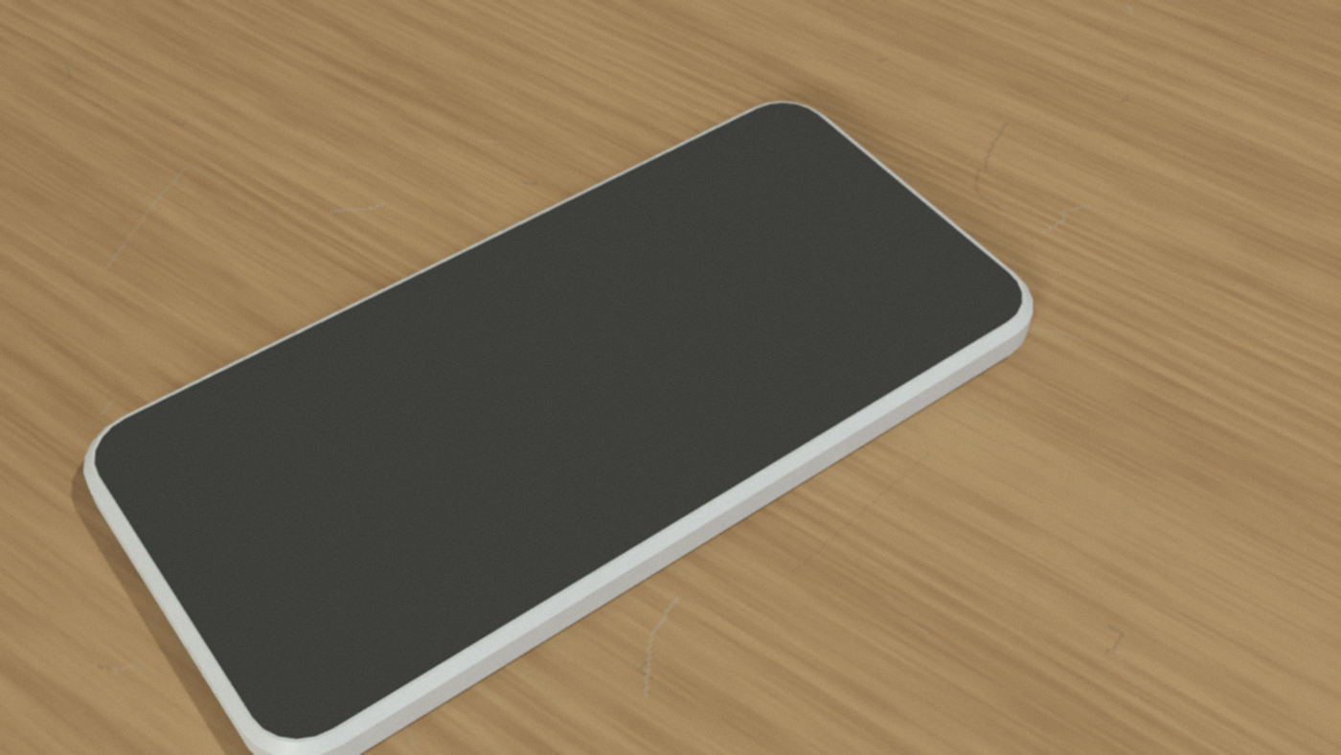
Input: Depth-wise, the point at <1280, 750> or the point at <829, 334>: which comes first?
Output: the point at <1280, 750>
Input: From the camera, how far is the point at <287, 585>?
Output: 237 mm
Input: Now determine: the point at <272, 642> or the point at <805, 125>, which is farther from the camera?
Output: the point at <805, 125>
